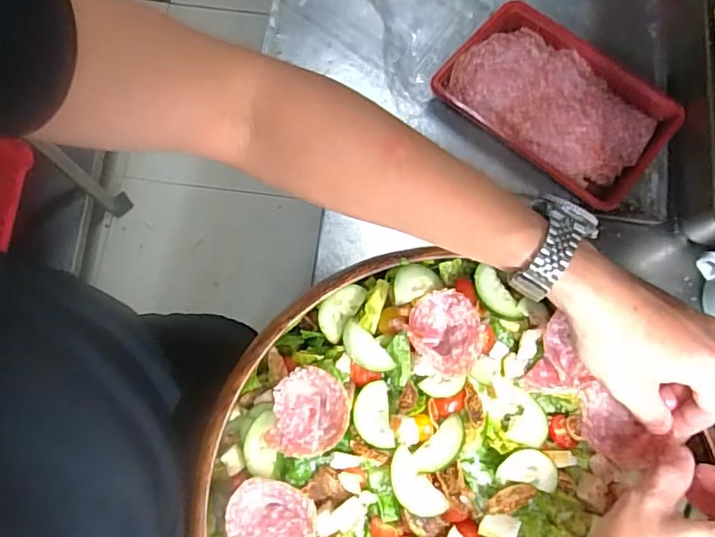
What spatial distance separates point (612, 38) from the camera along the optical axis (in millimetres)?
619

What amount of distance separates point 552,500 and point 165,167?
1431 mm

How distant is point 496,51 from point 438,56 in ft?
0.217

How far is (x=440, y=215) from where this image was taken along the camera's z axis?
1.062ft

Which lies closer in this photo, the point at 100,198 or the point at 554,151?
the point at 554,151

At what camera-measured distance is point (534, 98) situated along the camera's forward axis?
22.23 inches

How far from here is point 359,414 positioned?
1.281 feet

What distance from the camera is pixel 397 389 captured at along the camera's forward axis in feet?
1.302

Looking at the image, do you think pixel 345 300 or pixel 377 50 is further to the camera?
pixel 377 50

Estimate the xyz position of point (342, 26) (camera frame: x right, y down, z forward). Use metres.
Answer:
(-0.018, -0.286, 0.627)

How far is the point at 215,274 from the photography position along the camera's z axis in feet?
4.721

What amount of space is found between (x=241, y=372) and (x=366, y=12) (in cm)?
44.6

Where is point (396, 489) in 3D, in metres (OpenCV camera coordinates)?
(0.027, 0.150, 0.370)

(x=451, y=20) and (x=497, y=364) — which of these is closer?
(x=497, y=364)

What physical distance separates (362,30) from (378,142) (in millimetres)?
377

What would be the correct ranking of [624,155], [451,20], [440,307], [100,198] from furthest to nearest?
[100,198] > [451,20] > [624,155] > [440,307]

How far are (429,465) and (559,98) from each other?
397 mm

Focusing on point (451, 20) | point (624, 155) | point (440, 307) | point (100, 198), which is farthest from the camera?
point (100, 198)

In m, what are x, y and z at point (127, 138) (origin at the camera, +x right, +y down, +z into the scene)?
(-0.121, -0.068, 0.279)

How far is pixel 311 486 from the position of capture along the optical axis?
0.379 metres

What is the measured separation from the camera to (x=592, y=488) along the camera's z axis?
0.370 metres

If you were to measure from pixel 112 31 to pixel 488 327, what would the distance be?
0.303m

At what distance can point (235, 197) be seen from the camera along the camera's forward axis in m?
1.493
